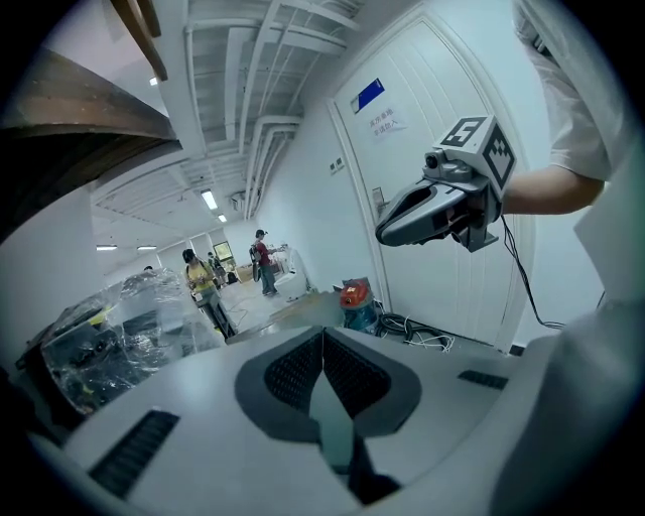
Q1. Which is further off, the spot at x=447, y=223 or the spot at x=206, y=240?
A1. The spot at x=206, y=240 is deeper.

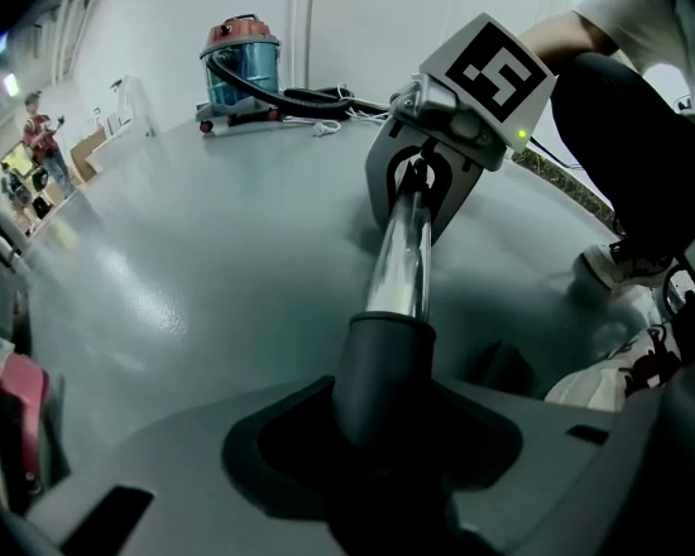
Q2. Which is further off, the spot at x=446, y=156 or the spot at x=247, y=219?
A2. The spot at x=247, y=219 is deeper.

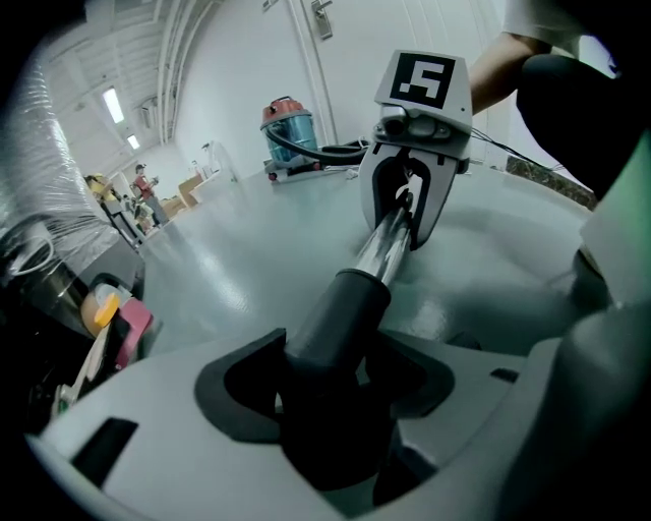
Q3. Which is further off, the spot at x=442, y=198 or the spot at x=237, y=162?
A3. The spot at x=237, y=162 is deeper.

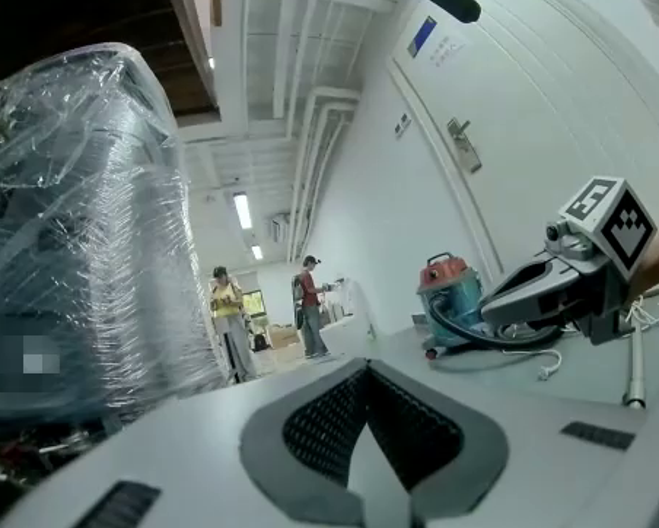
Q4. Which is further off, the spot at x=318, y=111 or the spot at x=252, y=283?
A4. The spot at x=252, y=283 is deeper.

